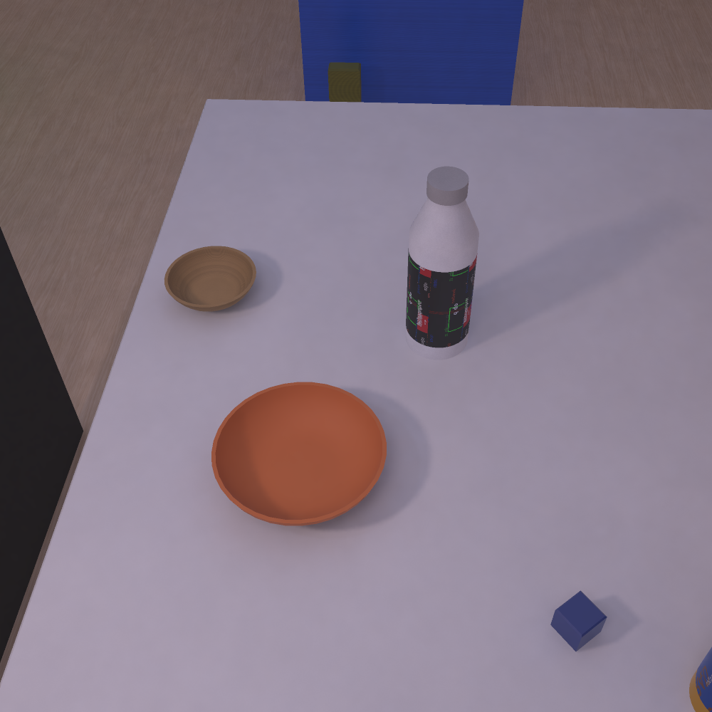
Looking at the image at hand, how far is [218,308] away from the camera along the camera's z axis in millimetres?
745

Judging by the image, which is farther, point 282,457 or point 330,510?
point 282,457

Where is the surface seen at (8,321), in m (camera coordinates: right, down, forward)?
(-0.497, -0.049, 1.232)

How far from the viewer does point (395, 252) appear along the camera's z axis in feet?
2.682

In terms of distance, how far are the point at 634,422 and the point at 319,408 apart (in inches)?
9.71

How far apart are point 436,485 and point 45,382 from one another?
0.914 metres

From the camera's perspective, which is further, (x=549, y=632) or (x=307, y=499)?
(x=307, y=499)

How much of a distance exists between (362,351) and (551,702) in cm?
31.8

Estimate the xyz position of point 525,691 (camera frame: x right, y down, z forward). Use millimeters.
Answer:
(105, 208, 532)

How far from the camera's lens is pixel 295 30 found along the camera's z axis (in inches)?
99.95

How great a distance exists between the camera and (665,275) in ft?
2.586

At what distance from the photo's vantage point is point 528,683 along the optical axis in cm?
53.5

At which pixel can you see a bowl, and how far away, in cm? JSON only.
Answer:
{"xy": [210, 278], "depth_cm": 79.2}

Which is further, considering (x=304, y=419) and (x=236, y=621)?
(x=304, y=419)

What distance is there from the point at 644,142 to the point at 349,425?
0.509m

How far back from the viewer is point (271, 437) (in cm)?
66.3

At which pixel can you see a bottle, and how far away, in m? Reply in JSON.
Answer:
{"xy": [441, 268], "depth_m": 0.647}

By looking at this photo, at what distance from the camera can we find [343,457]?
25.62 inches

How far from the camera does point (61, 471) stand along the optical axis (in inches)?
56.78
